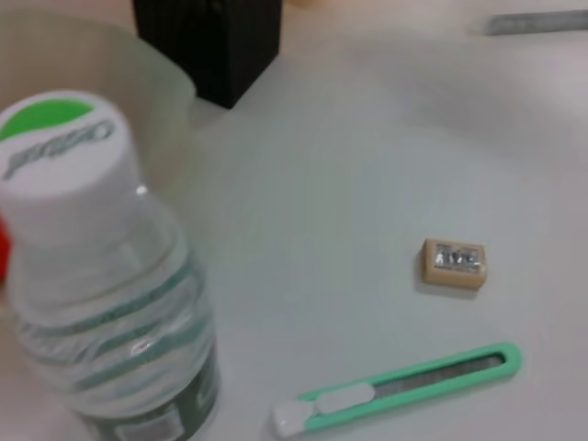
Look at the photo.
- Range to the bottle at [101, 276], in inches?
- The depth is 5.6 in.
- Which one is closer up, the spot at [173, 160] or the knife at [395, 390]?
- Going with the knife at [395, 390].
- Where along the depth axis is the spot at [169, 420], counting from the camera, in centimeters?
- 20.6 cm or so.
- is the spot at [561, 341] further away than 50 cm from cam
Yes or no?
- no
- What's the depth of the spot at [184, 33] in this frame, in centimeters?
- I'd say 34.5 cm.
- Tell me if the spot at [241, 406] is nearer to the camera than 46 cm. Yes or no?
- yes
